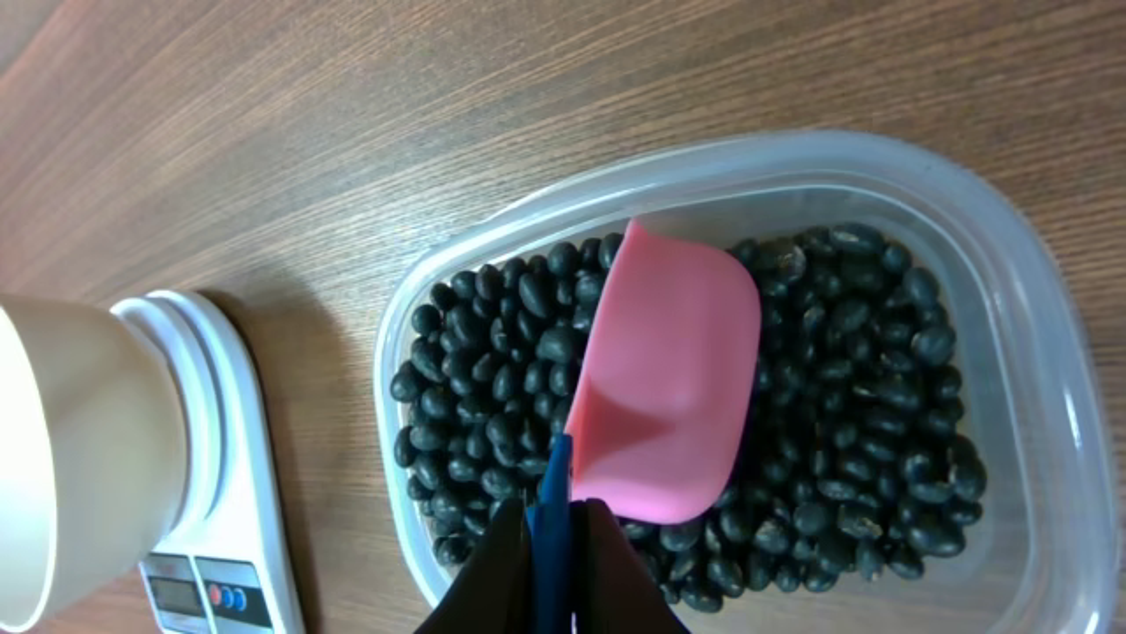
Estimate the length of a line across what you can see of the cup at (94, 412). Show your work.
Actual size ≈ 13.4 cm
Endpoints: (94, 309), (94, 589)
Size in pixels = 589 − 309 = 280 px
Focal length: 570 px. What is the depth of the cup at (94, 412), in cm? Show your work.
Depth = focal length × actual size ÷ size in pixels = 570 × 13.4 ÷ 280 = 27.3 cm
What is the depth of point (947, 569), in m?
0.16
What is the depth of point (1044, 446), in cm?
9.5
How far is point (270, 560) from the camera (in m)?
0.30
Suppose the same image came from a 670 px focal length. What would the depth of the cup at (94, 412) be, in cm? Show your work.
Depth = focal length × actual size ÷ size in pixels = 670 × 13.4 ÷ 280 = 32.1 cm
